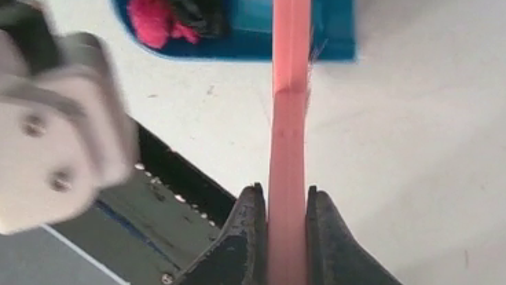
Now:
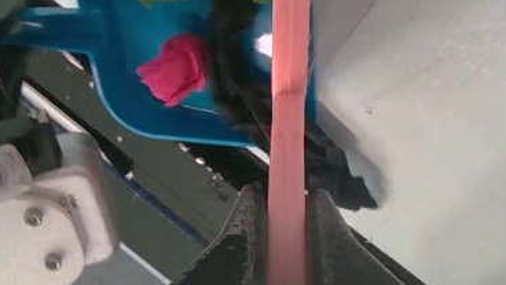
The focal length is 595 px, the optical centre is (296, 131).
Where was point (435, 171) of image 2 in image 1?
[355, 192]
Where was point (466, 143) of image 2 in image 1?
[384, 173]
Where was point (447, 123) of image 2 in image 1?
[369, 156]
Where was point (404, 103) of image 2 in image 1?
[334, 138]
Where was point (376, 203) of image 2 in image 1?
hidden
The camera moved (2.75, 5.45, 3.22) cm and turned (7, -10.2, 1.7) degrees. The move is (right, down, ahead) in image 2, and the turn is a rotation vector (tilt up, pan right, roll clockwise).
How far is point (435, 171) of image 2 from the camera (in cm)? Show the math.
In image 1: (355, 192)
Lens distortion: small
Without the rotation = (355, 192) rotated by (-7, 10.2, -1.7) degrees = (471, 267)
Shift in y = 267 − 171 = 96 px
Pixels from centre = 267 − 131 = 136 px
Depth = (focal length × move down − pixels from centre × move ahead) ÷ shift = (595 × 5.45 − 136 × 3.22) ÷ 96 = (3242.75 − 437.92) ÷ 96 = 2804.83 ÷ 96 = 29.2 cm
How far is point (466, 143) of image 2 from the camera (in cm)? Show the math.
In image 1: (384, 173)
Lens distortion: small
Without the rotation = (384, 173) rotated by (-7, 10.2, -1.7) degrees = (501, 246)
Shift in y = 246 − 143 = 103 px
Pixels from centre = 246 − 131 = 115 px
Depth = (focal length × move down − pixels from centre × move ahead) ÷ shift = (595 × 5.45 − 115 × 3.22) ÷ 103 = (3242.75 − 370.3) ÷ 103 = 2872.45 ÷ 103 = 27.9 cm
